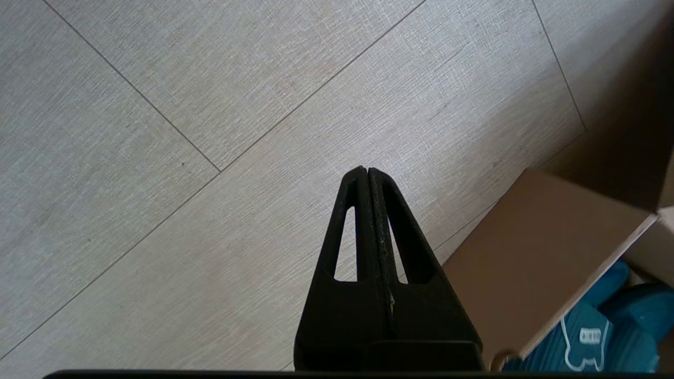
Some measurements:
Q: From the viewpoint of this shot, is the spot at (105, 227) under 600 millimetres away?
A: Yes.
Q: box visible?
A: Yes.
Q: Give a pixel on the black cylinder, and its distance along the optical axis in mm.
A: No black cylinder visible.
